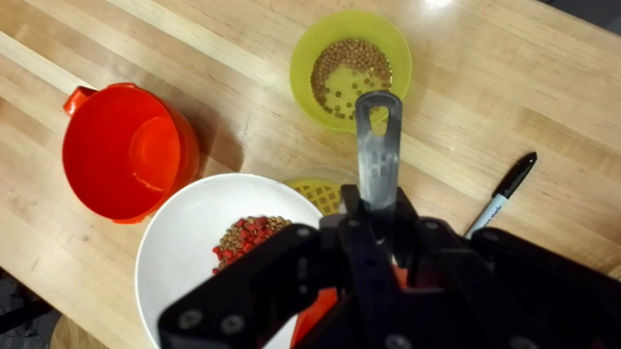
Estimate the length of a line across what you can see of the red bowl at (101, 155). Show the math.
True size ≈ 13.7 cm
Edge pixels: (71, 188), (169, 105)
Size in the image = √((169 - 71)² + (188 - 105)²) = 128 px
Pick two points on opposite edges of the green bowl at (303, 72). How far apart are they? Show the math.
True size ≈ 11.9 cm
Edge pixels: (298, 104), (400, 32)
Size in the image = √((400 - 298)² + (104 - 32)²) = 125 px
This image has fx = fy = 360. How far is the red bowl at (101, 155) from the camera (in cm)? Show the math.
Distance from the camera = focal length · true size / size in the image = 360 · 13.7 / 128 = 38.5 cm
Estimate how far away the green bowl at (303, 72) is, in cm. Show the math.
Distance from the camera = focal length · true size / size in the image = 360 · 11.9 / 125 = 34.3 cm
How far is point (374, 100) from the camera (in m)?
0.151
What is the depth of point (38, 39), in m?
0.470
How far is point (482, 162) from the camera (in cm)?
36.3
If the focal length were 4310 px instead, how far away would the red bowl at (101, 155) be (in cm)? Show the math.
Distance from the camera = focal length · true size / size in the image = 4310 · 13.7 / 128 = 461.3 cm
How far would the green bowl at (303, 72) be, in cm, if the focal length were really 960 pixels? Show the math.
Distance from the camera = focal length · true size / size in the image = 960 · 11.9 / 125 = 91.4 cm
